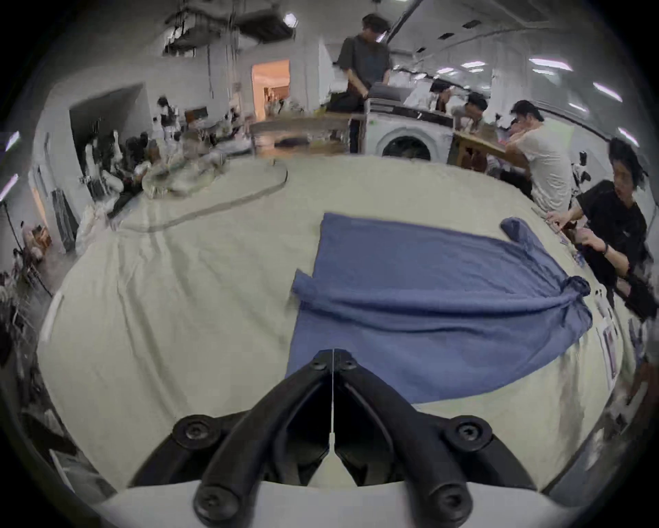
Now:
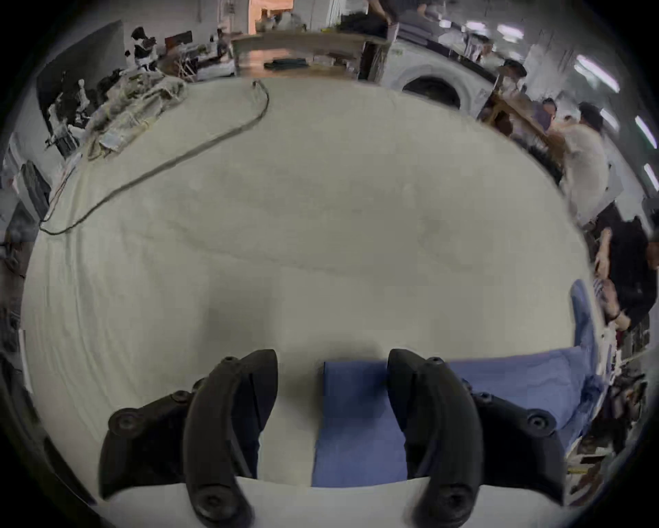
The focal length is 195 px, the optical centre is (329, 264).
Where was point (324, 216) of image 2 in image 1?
[326, 218]
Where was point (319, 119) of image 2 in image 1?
[322, 183]
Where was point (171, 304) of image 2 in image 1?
[257, 245]
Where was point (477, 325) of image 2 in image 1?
[408, 251]
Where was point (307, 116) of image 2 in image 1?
[315, 182]
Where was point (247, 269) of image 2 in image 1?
[295, 233]
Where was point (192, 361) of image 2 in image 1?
[267, 262]
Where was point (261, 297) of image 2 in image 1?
[301, 240]
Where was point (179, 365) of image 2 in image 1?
[259, 264]
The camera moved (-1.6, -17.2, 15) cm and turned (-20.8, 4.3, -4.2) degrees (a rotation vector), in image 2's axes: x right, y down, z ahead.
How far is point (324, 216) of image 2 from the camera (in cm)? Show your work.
In image 1: (326, 218)
Lens distortion: small
With the camera's turn undone = (326, 218) rotated by (20.8, -4.3, 4.2) degrees = (316, 131)
Parallax in y = 131 − 216 = -85 px
Pixels from centre = 131 − 264 = -133 px
Depth = (focal length × move down − pixels from centre × move ahead) ÷ parallax = (195 × (-17.2) − (-133) × 15) ÷ (-85) = (-3354 − (-1995)) ÷ (-85) = -1359 ÷ (-85) = 16.0 cm
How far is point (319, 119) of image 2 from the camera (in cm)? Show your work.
In image 1: (322, 183)
Lens distortion: too large to triangulate
Depth by eye ≈ 23.4 cm
